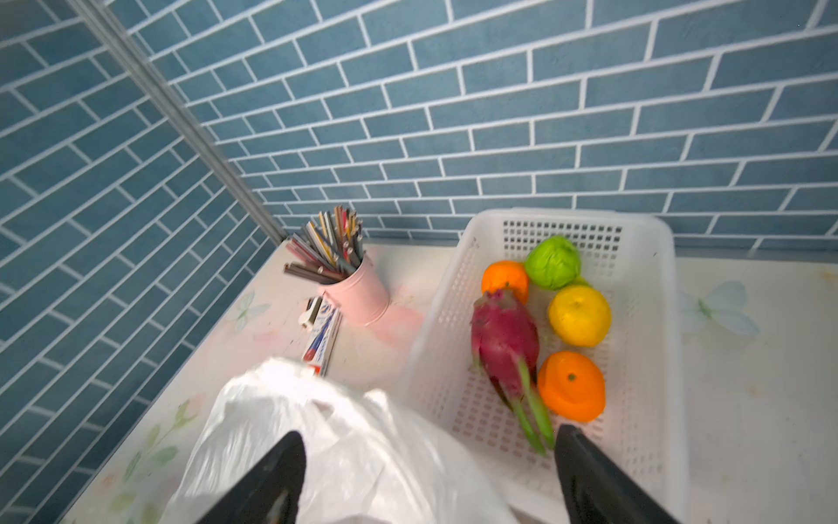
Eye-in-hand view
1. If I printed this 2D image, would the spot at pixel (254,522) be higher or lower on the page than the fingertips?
lower
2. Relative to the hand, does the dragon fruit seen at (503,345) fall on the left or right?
right
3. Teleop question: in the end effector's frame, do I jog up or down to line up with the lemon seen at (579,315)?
down
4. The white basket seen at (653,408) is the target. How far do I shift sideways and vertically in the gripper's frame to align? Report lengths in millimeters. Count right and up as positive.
222, -149
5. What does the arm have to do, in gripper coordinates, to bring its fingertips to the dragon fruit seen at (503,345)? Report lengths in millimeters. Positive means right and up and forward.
98, -147, 222
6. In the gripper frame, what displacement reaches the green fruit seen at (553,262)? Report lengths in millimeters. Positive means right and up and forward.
174, -77, 295
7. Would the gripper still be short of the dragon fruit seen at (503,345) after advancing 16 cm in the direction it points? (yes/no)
yes
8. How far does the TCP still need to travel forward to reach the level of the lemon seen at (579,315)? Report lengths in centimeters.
24.4
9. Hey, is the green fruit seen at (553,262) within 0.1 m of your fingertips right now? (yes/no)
no
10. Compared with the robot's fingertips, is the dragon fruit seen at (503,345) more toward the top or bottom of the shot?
top
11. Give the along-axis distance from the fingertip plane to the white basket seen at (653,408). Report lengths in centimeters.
13.6
